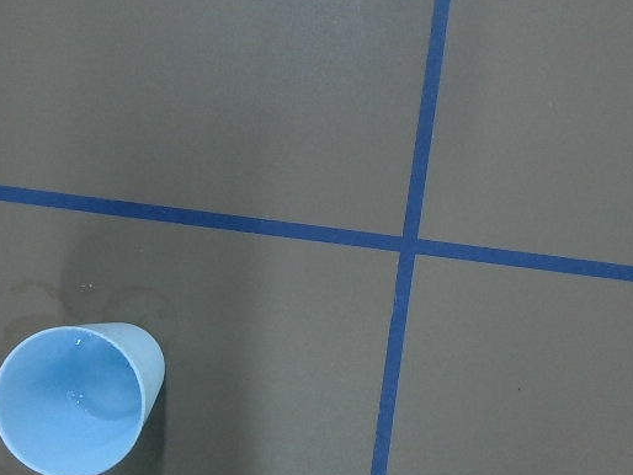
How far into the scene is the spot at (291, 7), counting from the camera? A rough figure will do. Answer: Its depth is about 37cm.
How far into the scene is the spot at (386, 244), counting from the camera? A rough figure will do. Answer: Its depth is about 37cm.
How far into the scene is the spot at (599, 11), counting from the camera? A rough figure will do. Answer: Its depth is about 37cm.
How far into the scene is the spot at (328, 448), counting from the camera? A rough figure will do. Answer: Its depth is about 37cm.
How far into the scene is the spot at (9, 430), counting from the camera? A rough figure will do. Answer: Its depth is about 29cm.
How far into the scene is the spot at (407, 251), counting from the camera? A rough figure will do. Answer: Its depth is about 37cm.
